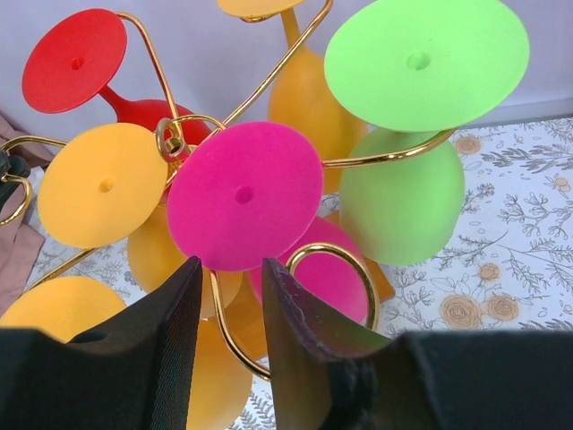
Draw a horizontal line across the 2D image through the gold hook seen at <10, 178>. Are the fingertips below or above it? below
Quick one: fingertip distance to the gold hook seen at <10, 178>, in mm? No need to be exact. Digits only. 157
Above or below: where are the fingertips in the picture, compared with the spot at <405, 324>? above
